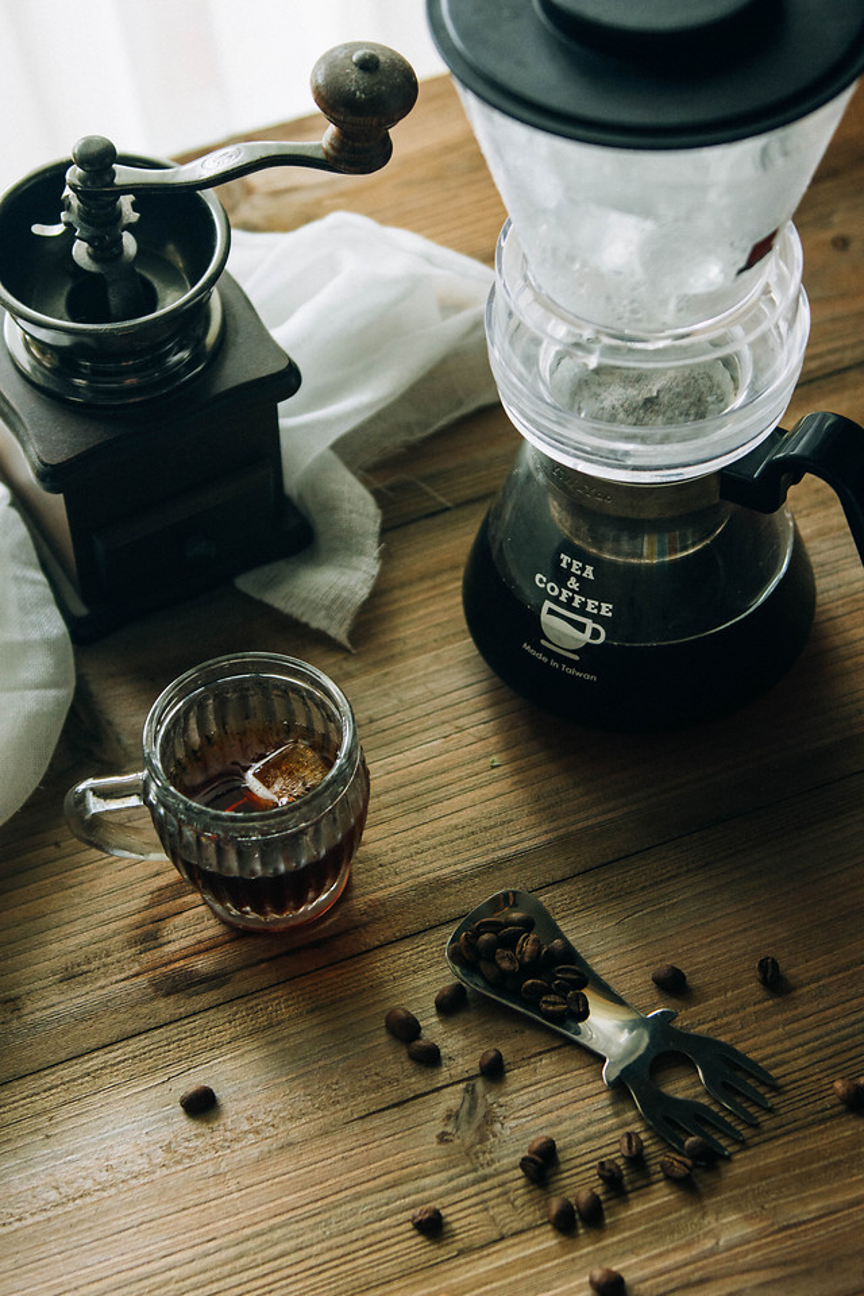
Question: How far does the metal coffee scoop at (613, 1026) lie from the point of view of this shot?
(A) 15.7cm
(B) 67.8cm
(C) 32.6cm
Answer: (B)

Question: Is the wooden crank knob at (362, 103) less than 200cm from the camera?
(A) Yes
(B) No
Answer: (A)

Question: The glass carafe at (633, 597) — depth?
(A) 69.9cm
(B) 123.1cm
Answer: (A)

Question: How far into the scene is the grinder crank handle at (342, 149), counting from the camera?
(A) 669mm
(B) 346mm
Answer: (A)

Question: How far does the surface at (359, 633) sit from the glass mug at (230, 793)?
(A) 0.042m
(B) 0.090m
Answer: (B)

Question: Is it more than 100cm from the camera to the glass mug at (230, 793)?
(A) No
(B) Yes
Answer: (A)

